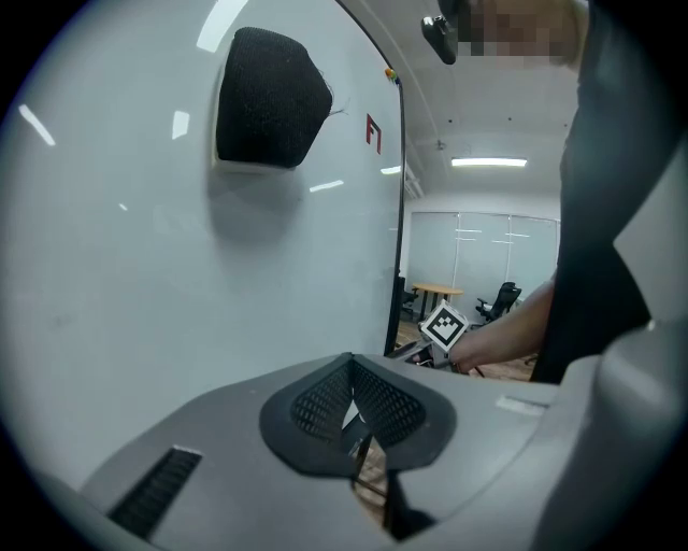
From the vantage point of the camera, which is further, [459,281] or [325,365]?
[459,281]

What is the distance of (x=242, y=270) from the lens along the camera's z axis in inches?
4.04

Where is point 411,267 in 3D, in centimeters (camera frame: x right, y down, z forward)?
(148.4, -16.2, 351.8)

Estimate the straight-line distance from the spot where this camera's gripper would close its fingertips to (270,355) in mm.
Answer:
78

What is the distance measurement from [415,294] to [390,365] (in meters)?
3.27

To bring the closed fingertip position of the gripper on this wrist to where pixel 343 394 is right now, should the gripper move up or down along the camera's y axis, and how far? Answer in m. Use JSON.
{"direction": "down", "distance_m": 0.023}

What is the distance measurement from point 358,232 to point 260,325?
0.532 ft

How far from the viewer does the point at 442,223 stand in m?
3.12

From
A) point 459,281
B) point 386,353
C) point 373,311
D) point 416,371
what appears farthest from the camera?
point 459,281

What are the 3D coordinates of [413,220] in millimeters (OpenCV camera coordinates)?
(1550, -1249, 3454)

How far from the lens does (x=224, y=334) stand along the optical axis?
0.310 feet

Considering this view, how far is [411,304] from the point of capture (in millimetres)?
3226

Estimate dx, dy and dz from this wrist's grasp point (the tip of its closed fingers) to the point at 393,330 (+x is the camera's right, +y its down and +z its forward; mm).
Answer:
(111, 85, 267)

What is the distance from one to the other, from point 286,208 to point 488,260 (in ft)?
12.59

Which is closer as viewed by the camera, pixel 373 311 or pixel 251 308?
pixel 251 308

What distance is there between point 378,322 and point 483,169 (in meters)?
3.97

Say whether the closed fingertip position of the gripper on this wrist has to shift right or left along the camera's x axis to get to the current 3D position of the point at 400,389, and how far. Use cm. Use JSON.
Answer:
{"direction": "right", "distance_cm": 1.7}

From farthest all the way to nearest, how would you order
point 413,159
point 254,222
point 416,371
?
point 413,159 > point 254,222 > point 416,371

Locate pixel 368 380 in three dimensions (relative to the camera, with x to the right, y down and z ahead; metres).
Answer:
(0.013, 0.062, 0.084)

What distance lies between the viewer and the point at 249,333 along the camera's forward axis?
11.1 centimetres

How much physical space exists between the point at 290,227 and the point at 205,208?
6.6cm

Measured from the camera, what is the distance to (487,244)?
2620mm

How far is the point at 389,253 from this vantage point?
313mm

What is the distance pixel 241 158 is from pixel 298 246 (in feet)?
0.27

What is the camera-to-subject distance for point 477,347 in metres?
0.24

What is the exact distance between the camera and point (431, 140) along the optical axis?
6.655 ft

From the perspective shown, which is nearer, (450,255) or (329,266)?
(329,266)
